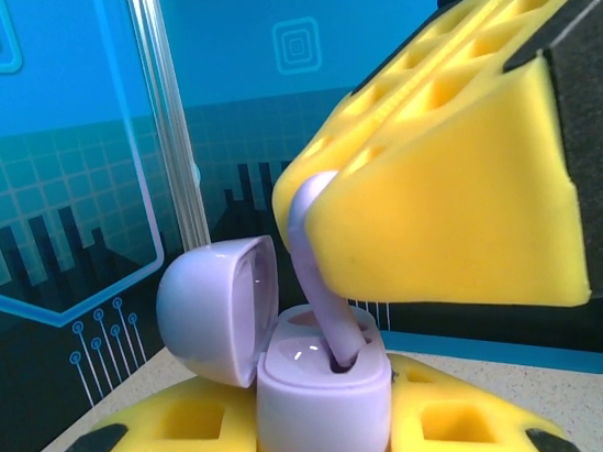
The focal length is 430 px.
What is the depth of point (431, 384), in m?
0.070
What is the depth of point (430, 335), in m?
0.710
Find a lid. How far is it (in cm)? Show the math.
Pixel: (216, 293)
Opposite edges: (218, 243), (218, 381)
Span in pixels = 381 - 243 = 138 px
Real span: about 2.0 cm
Distance from the camera = focal length * real span / span in pixels = 430 * 2.0 / 138 = 6.2 cm
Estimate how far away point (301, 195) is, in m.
0.068
